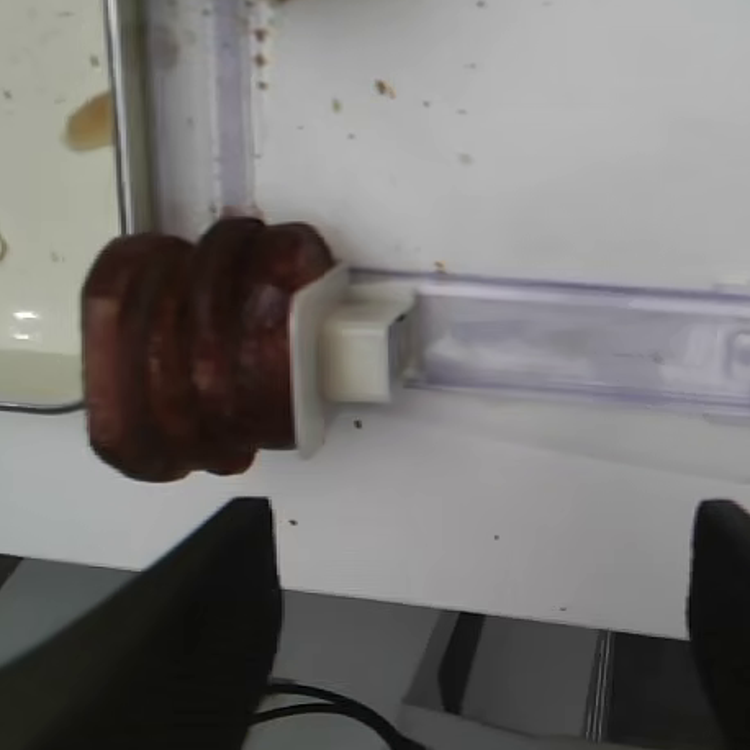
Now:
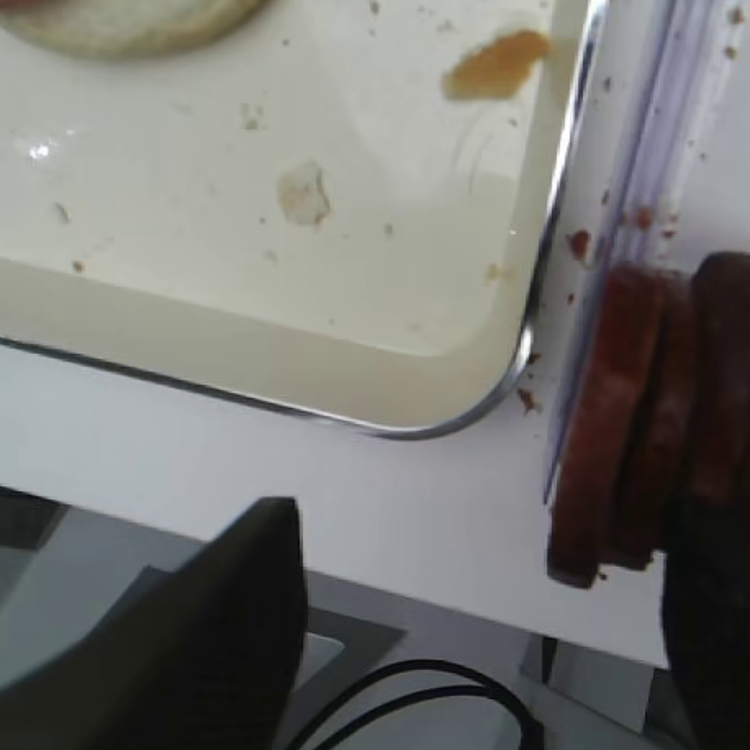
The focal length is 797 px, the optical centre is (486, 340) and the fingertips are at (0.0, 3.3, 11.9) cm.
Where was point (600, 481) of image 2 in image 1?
[104, 379]
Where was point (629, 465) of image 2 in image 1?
[138, 369]
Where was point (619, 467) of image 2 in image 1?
[128, 370]
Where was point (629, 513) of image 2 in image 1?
[157, 409]
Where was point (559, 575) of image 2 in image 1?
[118, 468]
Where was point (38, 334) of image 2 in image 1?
out of view
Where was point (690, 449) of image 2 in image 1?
[186, 352]
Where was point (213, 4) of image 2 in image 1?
out of view
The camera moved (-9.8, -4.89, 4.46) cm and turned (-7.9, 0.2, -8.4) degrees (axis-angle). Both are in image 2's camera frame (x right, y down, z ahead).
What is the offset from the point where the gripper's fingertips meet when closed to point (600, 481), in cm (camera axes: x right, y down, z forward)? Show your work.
Match in image 1: (104, 379)
Lens distortion: small
With the camera's turn undone = (104, 379) rotated by (7.9, -0.2, 8.4) degrees = (104, 212)
Disparity in x = 104 - 600 = -496 px
Pixels from centre = 104 - 486 = -382 px
Depth = (focal length * move right - pixels from centre * move ahead) / disparity = (797 * (-9.8) - (-382) * 4.46) / (-496) = (-7810.6 - (-1703.72)) / (-496) = -6106.88 / (-496) = 12.3 cm
Right of the camera = (x - centre x) * depth / focal length = (600 - 486) * 12.3 / 797 = 1.8 cm
Down from the camera = (y - centre y) * depth / focal length = (481 - 340) * 12.3 / 797 = 2.2 cm
Offset = (right, down, depth) - fingertips = (1.8, 2.2, 12.3) - (0.0, 3.3, 11.9) = (1.8, -1.1, 0.4) cm
Is that point where the fingertips would close? maybe
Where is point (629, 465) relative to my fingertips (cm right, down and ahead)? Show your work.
Match in image 1: (138, 369)
Lens distortion: small
With the camera's turn undone = (138, 369) rotated by (7.9, -0.2, 8.4) degrees = (139, 207)
Disparity in x = 139 - 629 = -490 px
Pixels from centre = 139 - 486 = -347 px
Depth = (focal length * move right - pixels from centre * move ahead) / disparity = (797 * (-9.8) - (-347) * 4.46) / (-490) = (-7810.6 - (-1547.62)) / (-490) = -6262.98 / (-490) = 12.8 cm
Right of the camera = (x - centre x) * depth / focal length = (629 - 486) * 12.8 / 797 = 2.3 cm
Down from the camera = (y - centre y) * depth / focal length = (465 - 340) * 12.8 / 797 = 2.0 cm
Offset = (right, down, depth) - fingertips = (2.3, 2.0, 12.8) - (0.0, 3.3, 11.9) = (2.3, -1.3, 0.9) cm
Is that point where the fingertips would close? maybe
